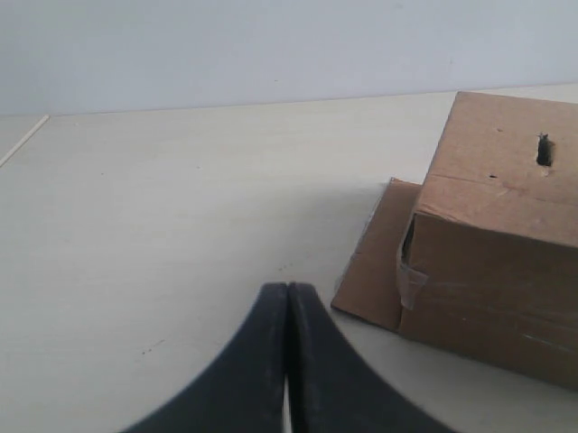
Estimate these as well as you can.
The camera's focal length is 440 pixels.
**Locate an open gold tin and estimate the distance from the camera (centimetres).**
I can't find the open gold tin in this picture.

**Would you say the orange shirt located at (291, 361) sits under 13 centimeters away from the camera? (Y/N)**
I don't see the orange shirt anywhere in the frame.

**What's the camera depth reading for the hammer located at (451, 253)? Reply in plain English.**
I can't spot any hammer.

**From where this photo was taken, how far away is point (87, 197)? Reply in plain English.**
About 50 centimeters from the camera.

